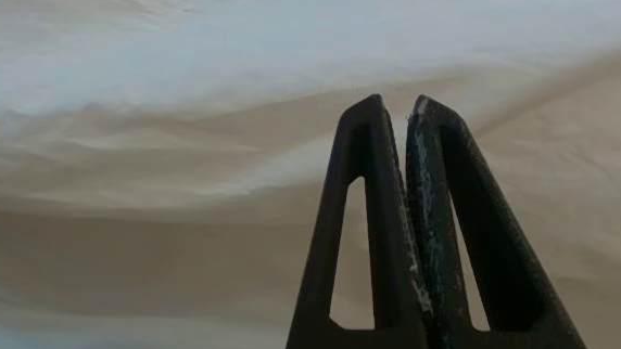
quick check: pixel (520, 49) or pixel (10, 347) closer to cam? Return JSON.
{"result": "pixel (520, 49)"}

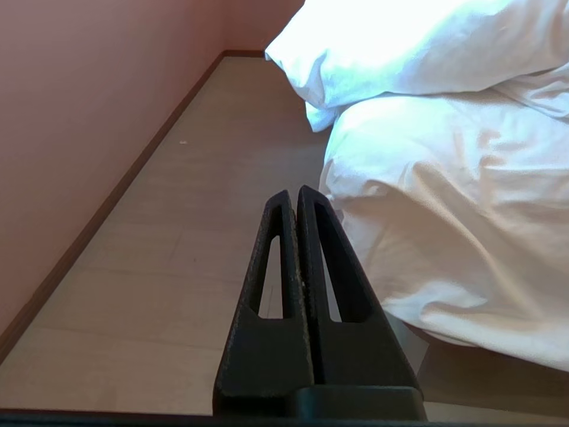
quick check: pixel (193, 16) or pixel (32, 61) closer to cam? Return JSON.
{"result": "pixel (32, 61)"}

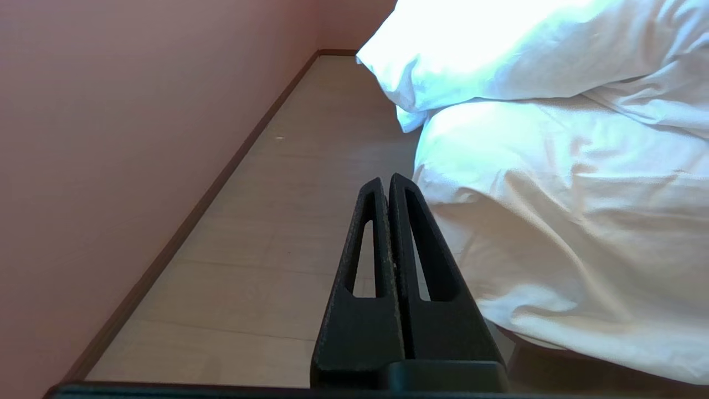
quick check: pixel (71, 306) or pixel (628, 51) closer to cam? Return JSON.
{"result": "pixel (628, 51)"}

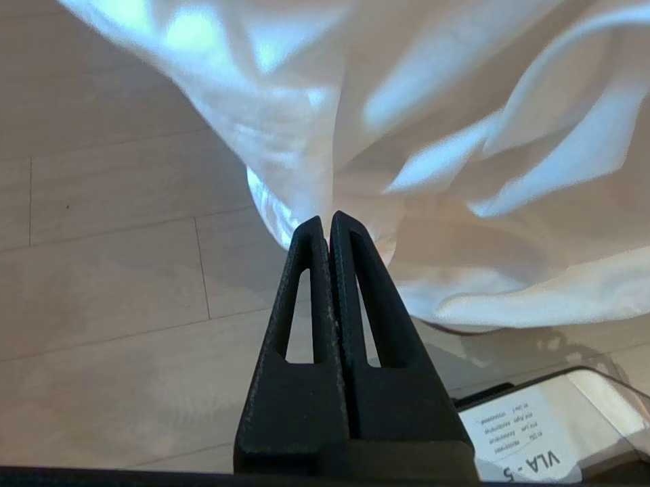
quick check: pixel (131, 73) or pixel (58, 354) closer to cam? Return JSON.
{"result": "pixel (58, 354)"}

